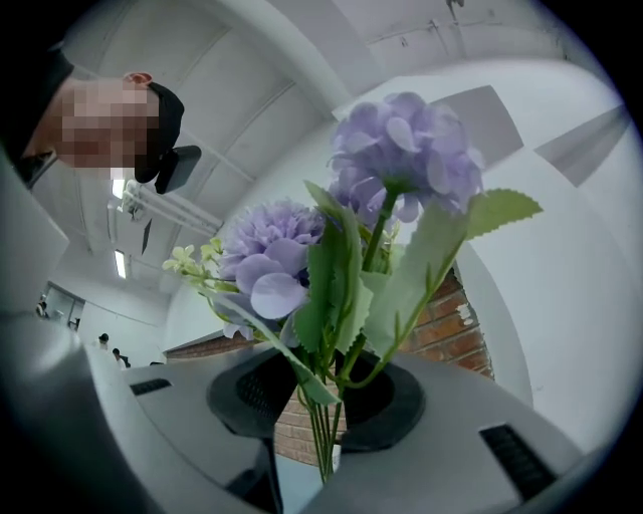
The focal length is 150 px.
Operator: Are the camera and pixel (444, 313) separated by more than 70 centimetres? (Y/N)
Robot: N
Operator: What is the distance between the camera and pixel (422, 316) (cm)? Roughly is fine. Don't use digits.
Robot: thirty-nine centimetres
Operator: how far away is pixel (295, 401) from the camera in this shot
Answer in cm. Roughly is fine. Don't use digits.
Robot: forty-nine centimetres
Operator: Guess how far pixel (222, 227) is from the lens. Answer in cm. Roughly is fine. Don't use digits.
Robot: one hundred seventy-one centimetres
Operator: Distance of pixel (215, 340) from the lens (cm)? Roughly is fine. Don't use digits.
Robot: one hundred five centimetres
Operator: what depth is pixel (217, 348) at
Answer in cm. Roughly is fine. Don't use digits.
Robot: ninety-nine centimetres
